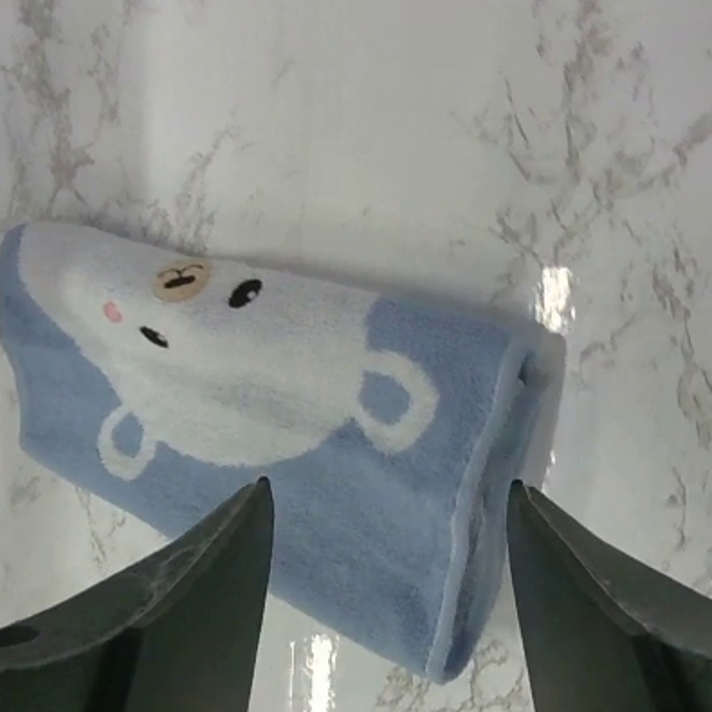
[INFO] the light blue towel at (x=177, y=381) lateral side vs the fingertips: left
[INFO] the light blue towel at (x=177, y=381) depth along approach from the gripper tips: 11.5 cm
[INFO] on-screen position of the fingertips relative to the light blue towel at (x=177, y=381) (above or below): below
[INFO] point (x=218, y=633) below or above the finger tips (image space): below
